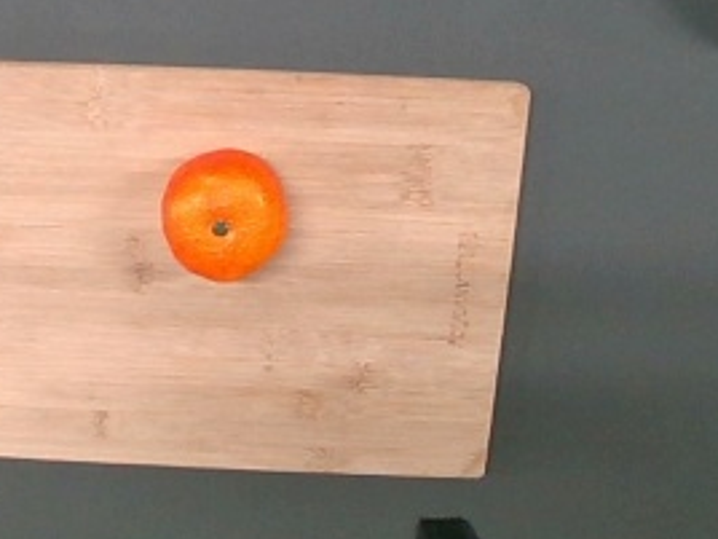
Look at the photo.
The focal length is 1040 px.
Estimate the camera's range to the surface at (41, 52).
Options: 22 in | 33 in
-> 22 in
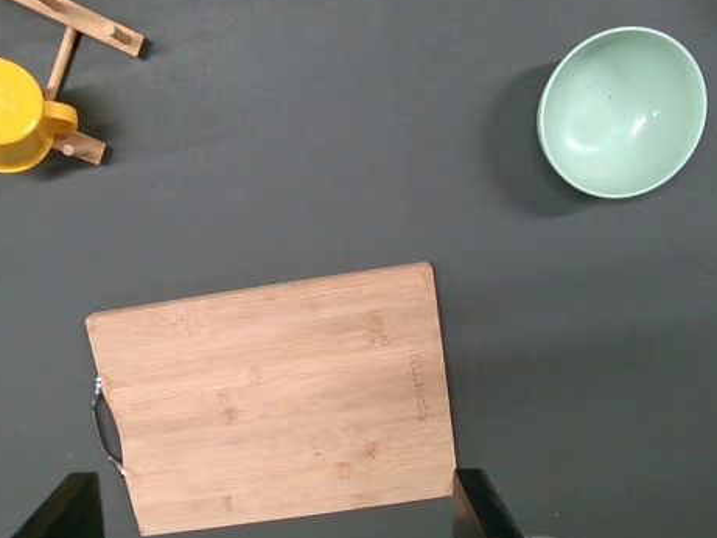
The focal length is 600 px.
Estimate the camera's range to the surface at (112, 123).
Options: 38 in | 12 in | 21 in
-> 21 in
